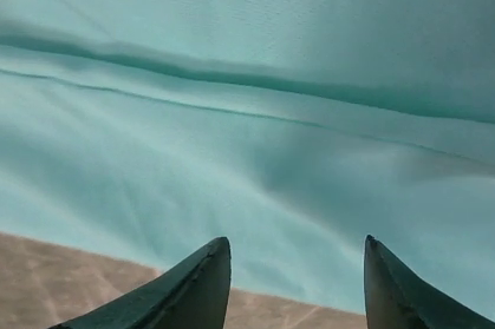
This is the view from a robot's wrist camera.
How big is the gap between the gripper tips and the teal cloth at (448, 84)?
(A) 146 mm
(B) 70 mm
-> (B)
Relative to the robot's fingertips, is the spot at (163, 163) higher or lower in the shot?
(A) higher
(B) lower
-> (A)
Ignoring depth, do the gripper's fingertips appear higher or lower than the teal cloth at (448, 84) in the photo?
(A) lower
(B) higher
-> (A)
